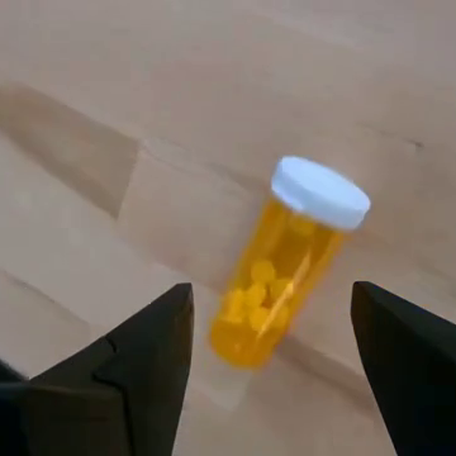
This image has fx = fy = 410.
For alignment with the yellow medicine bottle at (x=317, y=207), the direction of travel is right.
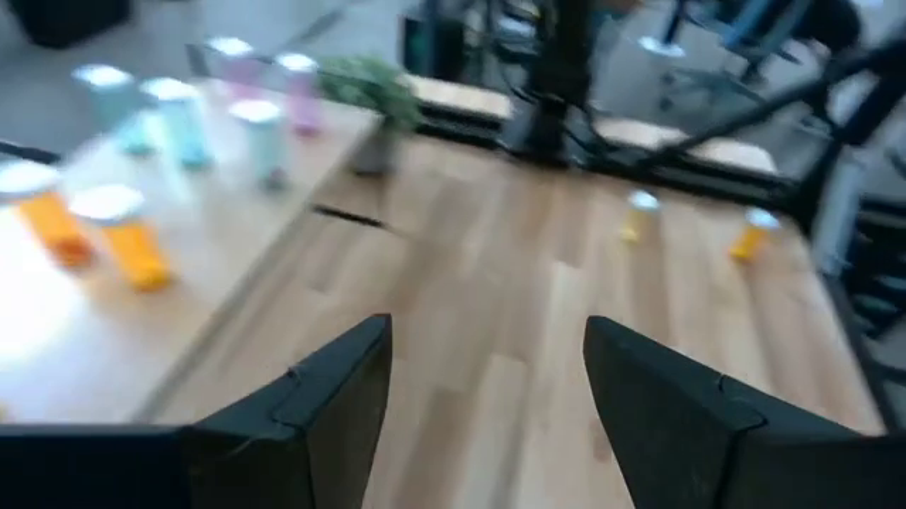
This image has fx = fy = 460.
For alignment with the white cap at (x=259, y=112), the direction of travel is left.
